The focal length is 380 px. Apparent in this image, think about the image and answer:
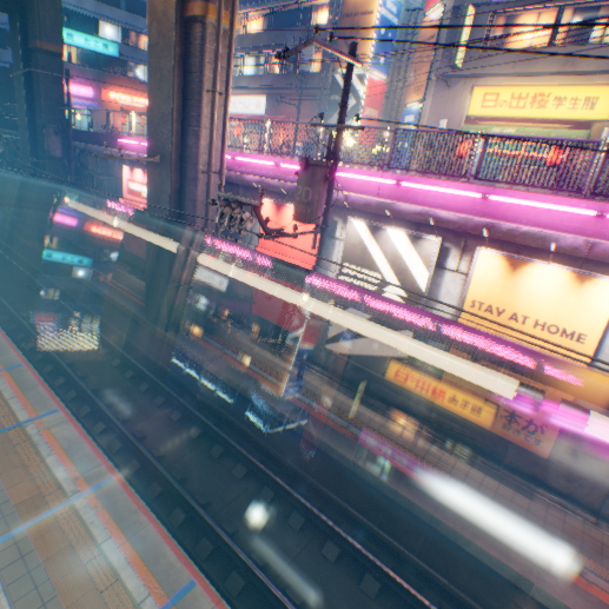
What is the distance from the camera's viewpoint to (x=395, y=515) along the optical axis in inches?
381

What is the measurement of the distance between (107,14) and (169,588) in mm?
46871

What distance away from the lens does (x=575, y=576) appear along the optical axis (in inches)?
330

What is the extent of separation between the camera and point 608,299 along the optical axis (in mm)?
8012

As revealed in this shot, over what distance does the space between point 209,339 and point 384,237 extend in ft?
26.1

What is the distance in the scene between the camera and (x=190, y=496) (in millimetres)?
9312

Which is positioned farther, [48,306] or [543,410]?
[48,306]

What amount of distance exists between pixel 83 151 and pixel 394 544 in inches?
975

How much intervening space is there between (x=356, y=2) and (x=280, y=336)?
73.5 ft

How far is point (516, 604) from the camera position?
833 cm

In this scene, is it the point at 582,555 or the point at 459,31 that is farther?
the point at 459,31

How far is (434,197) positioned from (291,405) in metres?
7.34

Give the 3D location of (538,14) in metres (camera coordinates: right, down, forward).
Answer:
(10.37, -12.95, 16.81)

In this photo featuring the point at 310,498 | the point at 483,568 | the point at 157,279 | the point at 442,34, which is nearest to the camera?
the point at 483,568

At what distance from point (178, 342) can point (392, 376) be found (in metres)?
7.93

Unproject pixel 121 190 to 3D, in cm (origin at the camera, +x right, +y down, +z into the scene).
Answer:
(-1013, -636, 1973)

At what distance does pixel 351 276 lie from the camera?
37.5 feet

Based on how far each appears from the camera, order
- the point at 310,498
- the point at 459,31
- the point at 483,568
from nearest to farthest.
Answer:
the point at 483,568
the point at 310,498
the point at 459,31

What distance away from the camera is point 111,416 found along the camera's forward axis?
37.0 feet

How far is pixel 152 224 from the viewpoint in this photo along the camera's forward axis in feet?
10.1

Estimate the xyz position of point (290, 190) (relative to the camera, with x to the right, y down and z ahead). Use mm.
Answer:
(-515, -3941, 12629)

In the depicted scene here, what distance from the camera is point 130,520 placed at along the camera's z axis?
24.9 ft

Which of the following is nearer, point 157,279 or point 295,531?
point 295,531
